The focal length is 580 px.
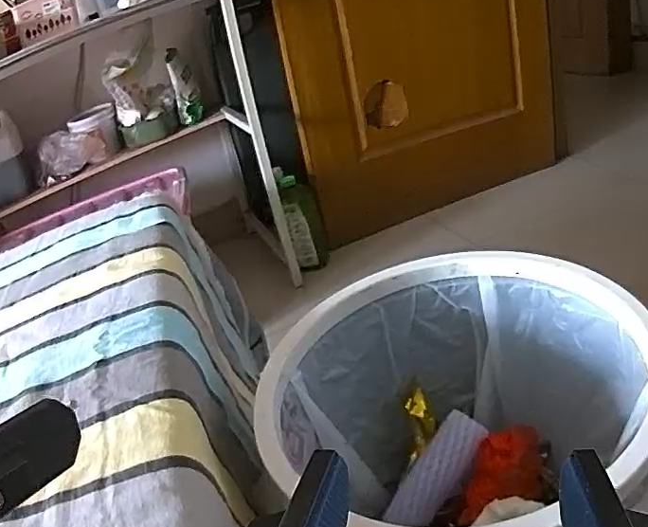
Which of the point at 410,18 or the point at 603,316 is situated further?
the point at 410,18

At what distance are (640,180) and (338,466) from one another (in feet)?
5.51

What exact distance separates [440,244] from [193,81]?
74.2 centimetres

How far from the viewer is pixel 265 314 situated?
131.0cm

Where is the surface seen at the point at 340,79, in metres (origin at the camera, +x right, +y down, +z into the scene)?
(0.026, -0.432, 1.332)

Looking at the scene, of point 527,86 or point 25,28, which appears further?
point 527,86

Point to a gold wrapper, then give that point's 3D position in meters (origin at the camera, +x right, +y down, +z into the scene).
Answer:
(418, 410), at (0.070, 0.111, 0.427)

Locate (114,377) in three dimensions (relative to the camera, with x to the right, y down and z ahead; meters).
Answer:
(-0.124, 0.062, 0.320)

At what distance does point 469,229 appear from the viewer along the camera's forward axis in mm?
1430

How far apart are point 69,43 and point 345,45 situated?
0.62m

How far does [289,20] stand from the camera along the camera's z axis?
4.052ft

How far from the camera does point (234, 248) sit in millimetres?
1613

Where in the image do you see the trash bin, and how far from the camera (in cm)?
(302, 349), 37.8 cm

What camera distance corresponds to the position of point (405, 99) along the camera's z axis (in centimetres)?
141.1

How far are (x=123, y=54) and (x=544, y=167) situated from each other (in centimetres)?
121.6

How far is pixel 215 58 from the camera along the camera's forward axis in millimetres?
1453

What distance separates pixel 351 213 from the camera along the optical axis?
4.812ft

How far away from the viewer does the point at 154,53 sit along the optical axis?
4.364 feet

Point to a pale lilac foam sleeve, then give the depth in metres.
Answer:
[440, 467], 0.389 metres

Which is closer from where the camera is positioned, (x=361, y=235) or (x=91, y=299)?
(x=91, y=299)
